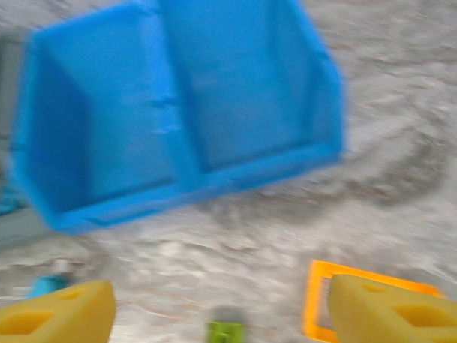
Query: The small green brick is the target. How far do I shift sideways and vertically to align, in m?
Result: 0.007 m right and 0.161 m down should do it.
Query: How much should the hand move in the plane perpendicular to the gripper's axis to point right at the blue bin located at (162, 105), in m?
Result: Translate 0.050 m left and 0.021 m up.
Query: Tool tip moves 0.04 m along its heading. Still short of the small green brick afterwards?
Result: Yep
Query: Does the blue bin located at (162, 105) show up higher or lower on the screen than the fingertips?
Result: In the image, the blue bin located at (162, 105) appears higher than the fingertips.
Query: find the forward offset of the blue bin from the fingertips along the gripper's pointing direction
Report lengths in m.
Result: It's 0.196 m.
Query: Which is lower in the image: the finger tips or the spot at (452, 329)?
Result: In the image, the spot at (452, 329) appears lower than the finger tips.
